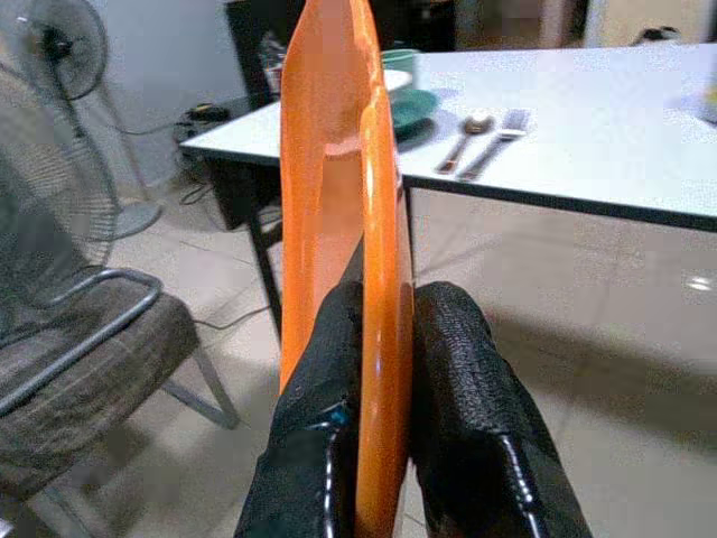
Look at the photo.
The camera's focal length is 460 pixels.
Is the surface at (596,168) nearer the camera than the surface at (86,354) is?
Yes
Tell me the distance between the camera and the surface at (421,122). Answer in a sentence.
The estimated depth of the surface at (421,122) from the camera is 68.4 cm.
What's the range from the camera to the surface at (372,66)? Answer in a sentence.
By my estimate, the surface at (372,66) is 7.4 cm from the camera.
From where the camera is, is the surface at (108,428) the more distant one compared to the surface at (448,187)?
Yes
